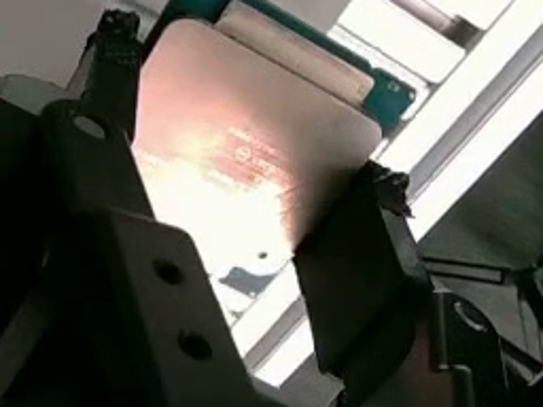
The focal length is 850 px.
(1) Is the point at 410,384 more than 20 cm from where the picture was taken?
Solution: No.
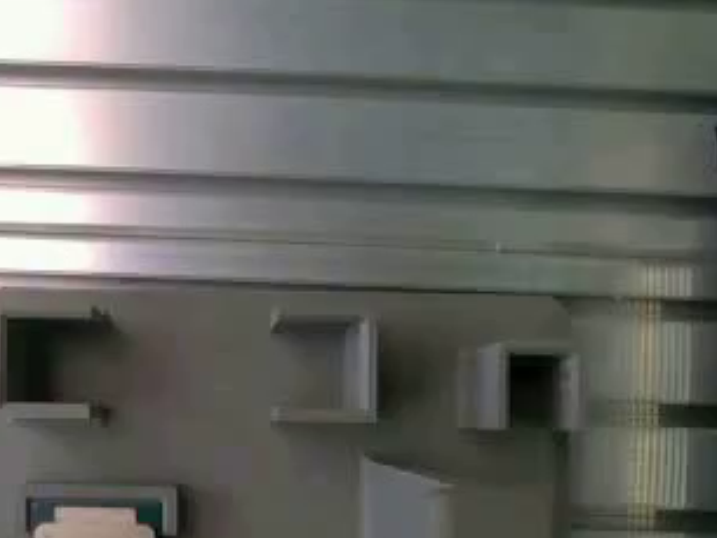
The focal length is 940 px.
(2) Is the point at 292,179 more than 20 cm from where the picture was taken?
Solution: Yes.
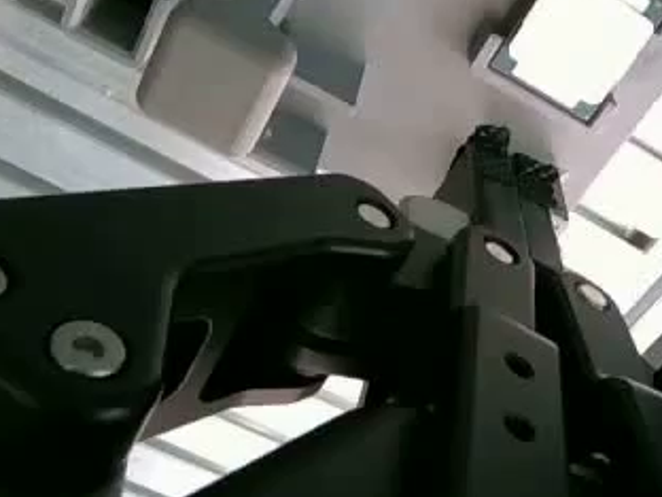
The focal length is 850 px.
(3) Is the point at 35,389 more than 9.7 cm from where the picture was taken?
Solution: No.
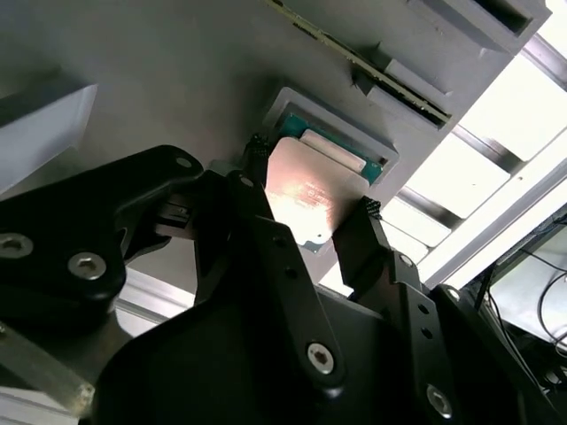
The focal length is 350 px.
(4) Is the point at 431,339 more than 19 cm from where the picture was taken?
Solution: No.
